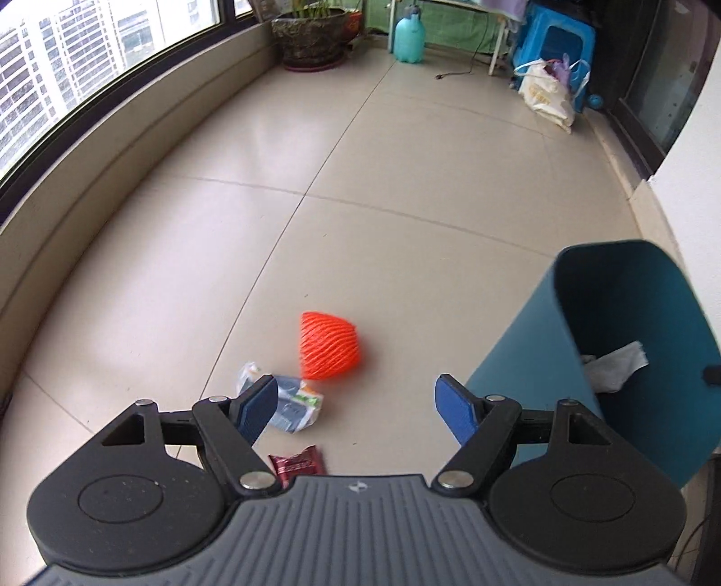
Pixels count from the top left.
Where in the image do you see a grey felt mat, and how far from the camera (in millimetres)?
There isn't a grey felt mat in this view.
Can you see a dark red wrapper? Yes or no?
Yes
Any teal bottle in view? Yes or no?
Yes
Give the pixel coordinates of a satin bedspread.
I can't tell, because I don't see any satin bedspread.
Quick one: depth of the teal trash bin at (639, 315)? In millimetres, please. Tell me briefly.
Looking through the camera, the teal trash bin at (639, 315) is about 298 mm away.
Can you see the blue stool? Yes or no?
Yes
